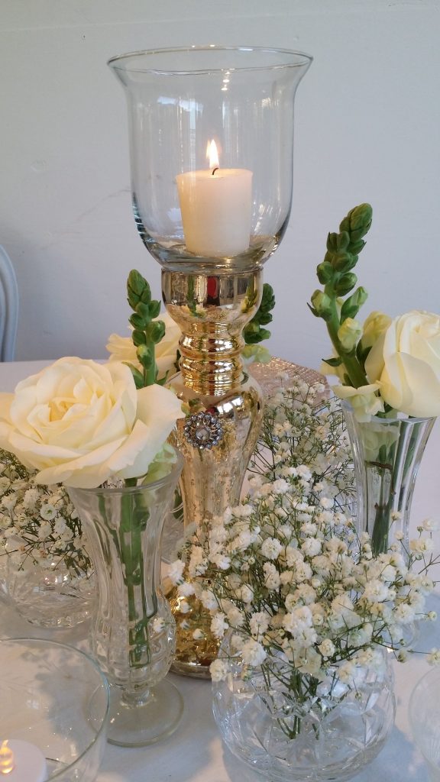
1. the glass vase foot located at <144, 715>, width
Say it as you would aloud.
Two inches
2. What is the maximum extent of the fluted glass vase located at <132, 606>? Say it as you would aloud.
Six inches
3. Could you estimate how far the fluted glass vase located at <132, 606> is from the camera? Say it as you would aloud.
Twenty-four inches
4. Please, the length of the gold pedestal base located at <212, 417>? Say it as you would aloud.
Ten inches
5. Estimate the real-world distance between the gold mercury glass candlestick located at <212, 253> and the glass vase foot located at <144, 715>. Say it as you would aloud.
Ten inches
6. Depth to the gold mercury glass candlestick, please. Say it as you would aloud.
Twenty-five inches
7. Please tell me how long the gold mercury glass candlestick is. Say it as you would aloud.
Fourteen inches
